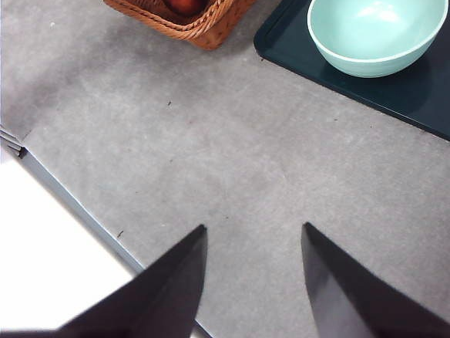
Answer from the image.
The forward offset of the dark tray at (442, 95) from the gripper's fingertips along the tool axis is 212 millimeters.
In this image, the green bowl at (375, 18) sits on the gripper's right.
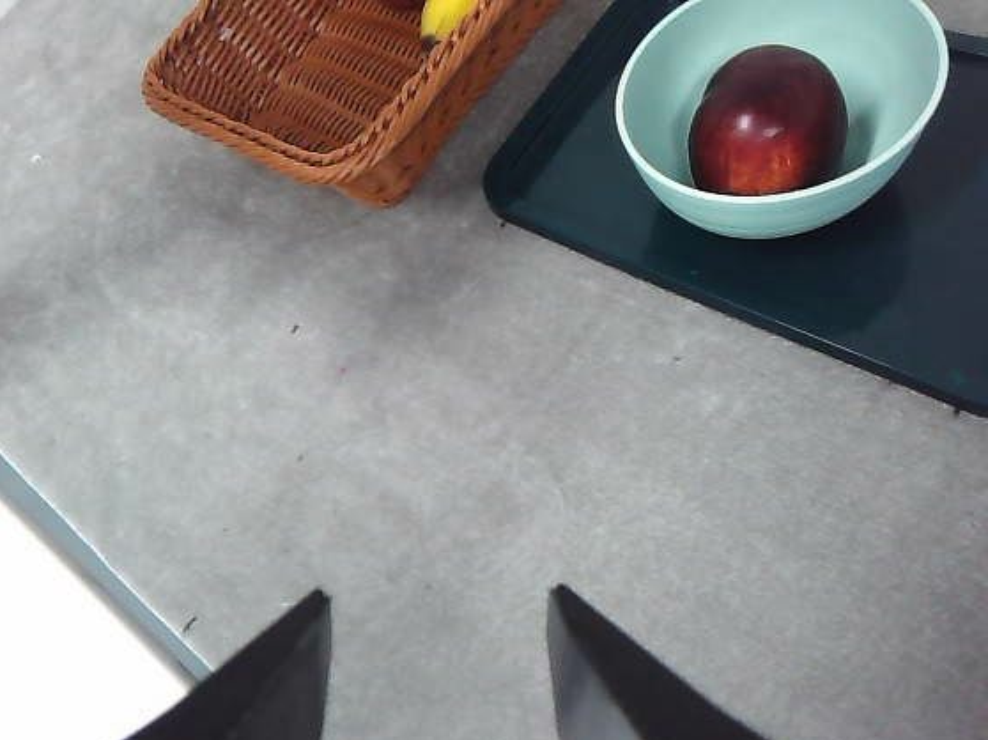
The forward offset of the green bowl at (884, 48) from the gripper's fingertips along the tool axis is 247 millimeters.
In this image, the green bowl at (884, 48) sits on the gripper's right.
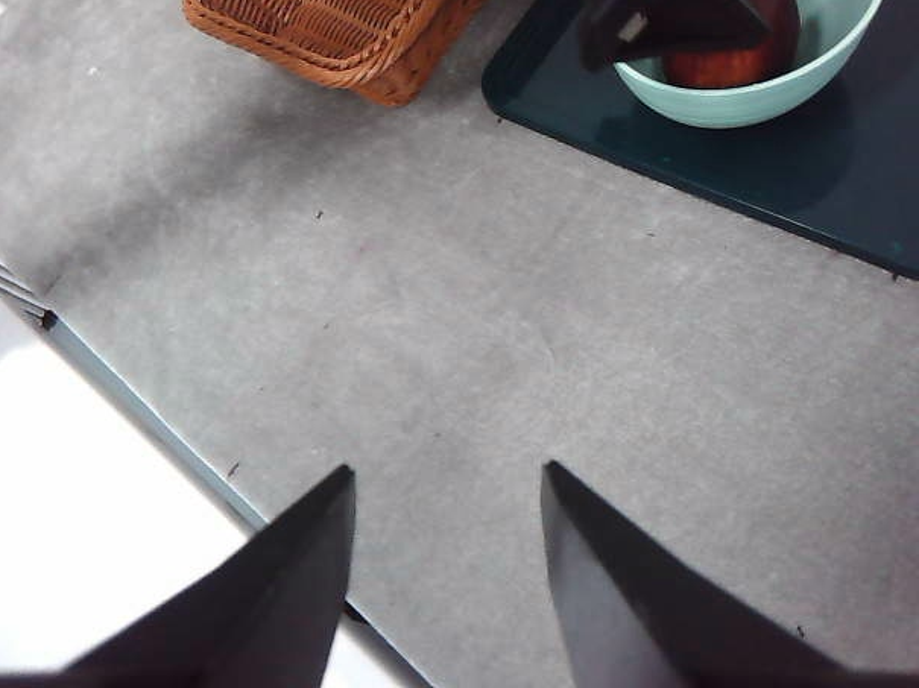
The forward offset of the basket at (339, 34) from the gripper's fingertips along the tool axis is 395 millimeters.
In this image, the basket at (339, 34) sits on the gripper's left.
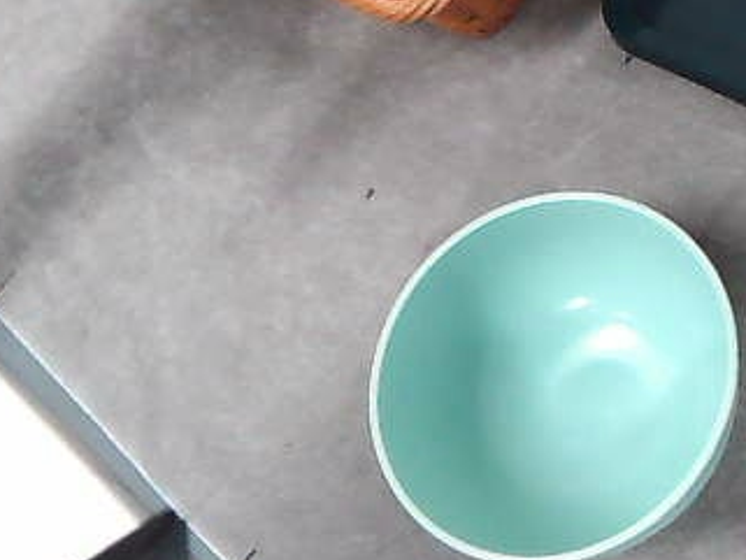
The forward offset of the green bowl at (556, 361) from the gripper's fingertips along the tool axis is 235 millimeters.
In this image, the green bowl at (556, 361) sits on the gripper's right.
